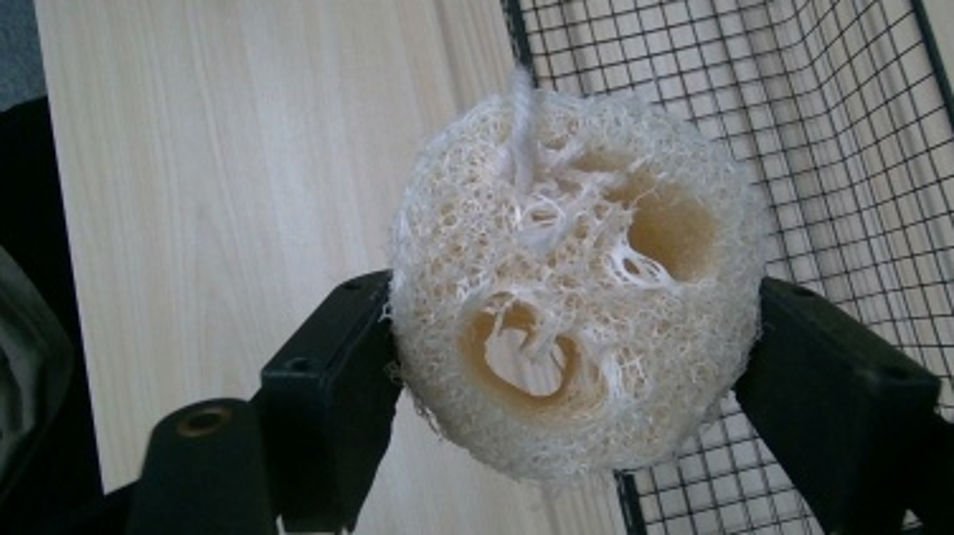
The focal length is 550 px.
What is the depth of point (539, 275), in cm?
7.0
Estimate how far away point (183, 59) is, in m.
0.291
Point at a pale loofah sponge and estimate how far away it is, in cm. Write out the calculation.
Location: (579, 264)
Opposite edges: (558, 478), (592, 99)
Size in the image = √((592 − 558)² + (478 − 99)²) = 381 px
Real size ≈ 4.9 cm
Distance = focal length × real size ÷ size in the image = 550 × 4.9 ÷ 381 = 7.1 cm
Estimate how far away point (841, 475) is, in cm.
6.9
